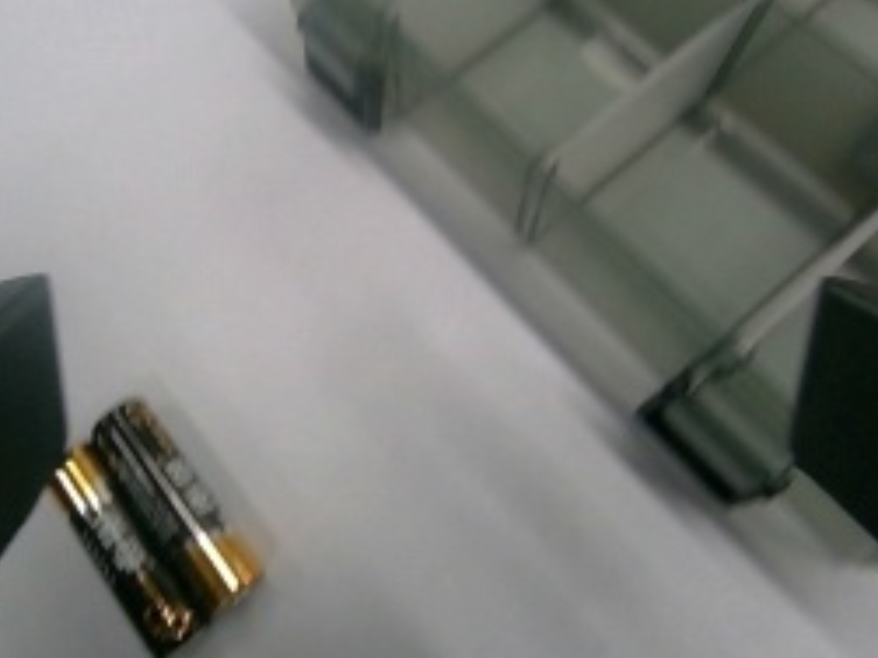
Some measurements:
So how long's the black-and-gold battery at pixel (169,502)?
4.8 cm
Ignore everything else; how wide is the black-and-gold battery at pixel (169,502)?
1.4 cm
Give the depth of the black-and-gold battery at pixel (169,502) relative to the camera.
16.1 cm
